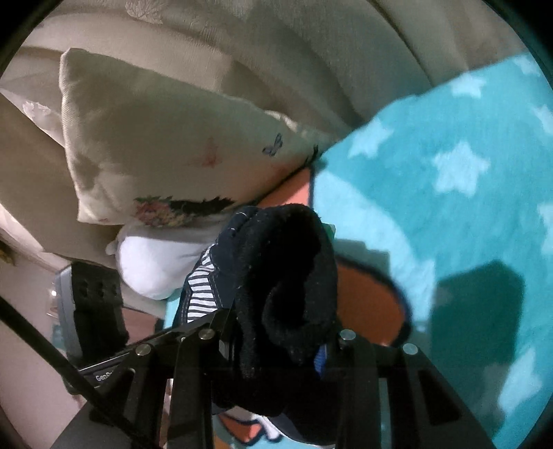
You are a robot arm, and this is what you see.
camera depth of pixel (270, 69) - 16.8 centimeters
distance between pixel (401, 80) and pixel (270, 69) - 15.5 centimeters
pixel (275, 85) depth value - 19.0 centimeters
